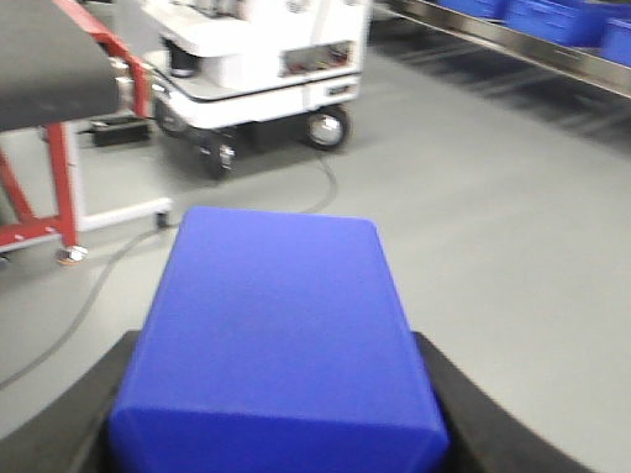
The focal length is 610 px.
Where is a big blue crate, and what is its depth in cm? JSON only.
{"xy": [274, 413], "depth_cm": 8.6}
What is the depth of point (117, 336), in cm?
151.4
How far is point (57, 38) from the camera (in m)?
1.00
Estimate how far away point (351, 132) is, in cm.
261.8
